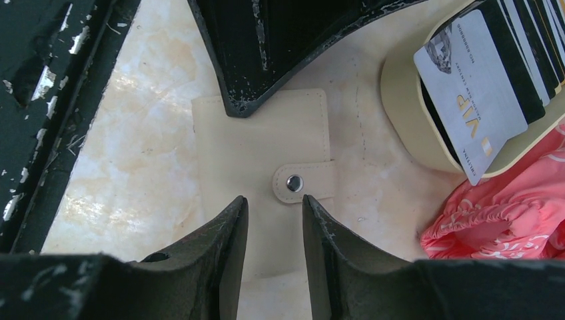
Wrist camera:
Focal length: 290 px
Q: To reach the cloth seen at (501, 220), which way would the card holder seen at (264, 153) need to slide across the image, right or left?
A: Right
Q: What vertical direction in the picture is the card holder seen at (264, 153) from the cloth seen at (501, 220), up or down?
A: Up
